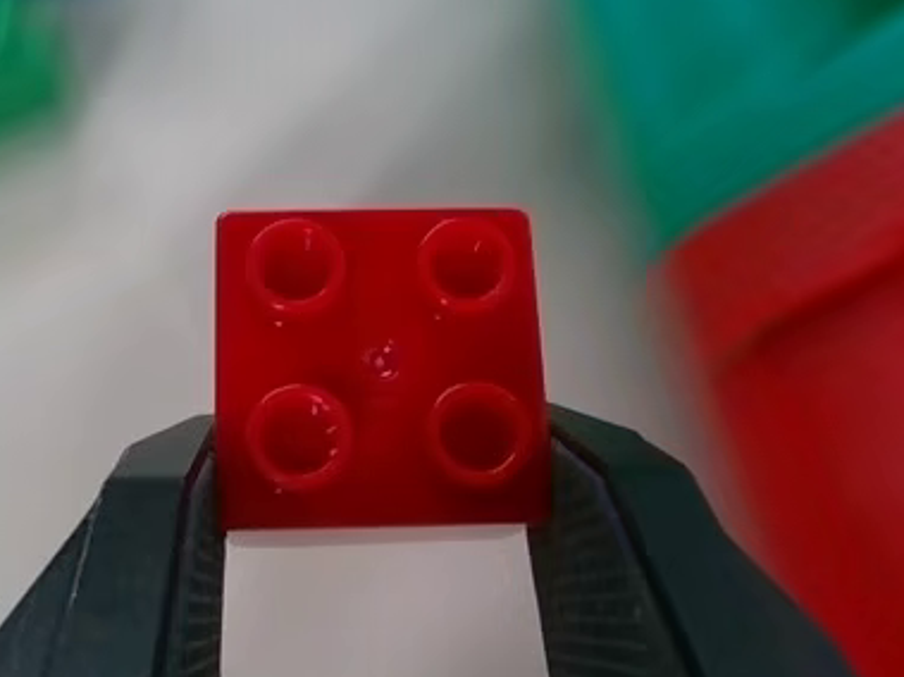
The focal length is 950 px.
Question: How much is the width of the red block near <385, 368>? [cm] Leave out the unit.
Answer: 3.2

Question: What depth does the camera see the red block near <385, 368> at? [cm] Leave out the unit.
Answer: 9.2

